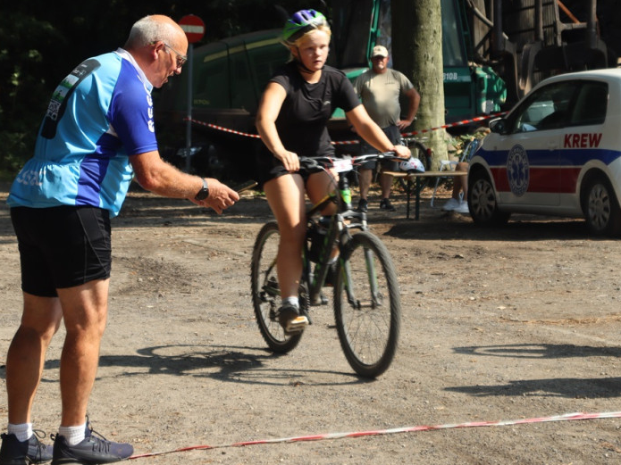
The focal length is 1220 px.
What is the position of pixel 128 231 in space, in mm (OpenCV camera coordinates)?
(-2094, -11, 14156)

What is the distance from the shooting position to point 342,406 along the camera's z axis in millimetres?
5925

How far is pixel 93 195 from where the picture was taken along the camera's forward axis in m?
4.89

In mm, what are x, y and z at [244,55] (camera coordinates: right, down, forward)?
(-1226, -3282, 22704)

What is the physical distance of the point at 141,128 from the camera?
15.9 ft

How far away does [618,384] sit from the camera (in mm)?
6253

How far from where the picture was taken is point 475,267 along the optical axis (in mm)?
10869

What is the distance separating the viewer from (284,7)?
30427mm

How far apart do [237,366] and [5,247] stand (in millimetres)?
6264

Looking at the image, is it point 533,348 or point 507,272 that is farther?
point 507,272

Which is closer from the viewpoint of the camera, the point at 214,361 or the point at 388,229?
the point at 214,361

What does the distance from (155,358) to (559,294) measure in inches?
138

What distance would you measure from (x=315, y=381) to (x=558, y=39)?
1544 centimetres

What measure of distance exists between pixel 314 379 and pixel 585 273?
4.34 metres

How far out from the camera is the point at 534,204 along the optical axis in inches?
522

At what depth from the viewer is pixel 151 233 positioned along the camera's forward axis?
13.9 meters

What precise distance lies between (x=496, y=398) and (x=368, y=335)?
2.76ft

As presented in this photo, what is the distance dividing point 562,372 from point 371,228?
23.7 ft

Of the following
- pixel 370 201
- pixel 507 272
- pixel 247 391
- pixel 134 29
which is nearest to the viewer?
pixel 134 29

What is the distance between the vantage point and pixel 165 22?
16.6ft

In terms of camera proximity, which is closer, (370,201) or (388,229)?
(388,229)

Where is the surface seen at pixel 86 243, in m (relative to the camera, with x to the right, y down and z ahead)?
(-0.88, 0.04, 4.84)

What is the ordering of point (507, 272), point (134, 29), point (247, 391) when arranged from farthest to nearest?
point (507, 272)
point (247, 391)
point (134, 29)
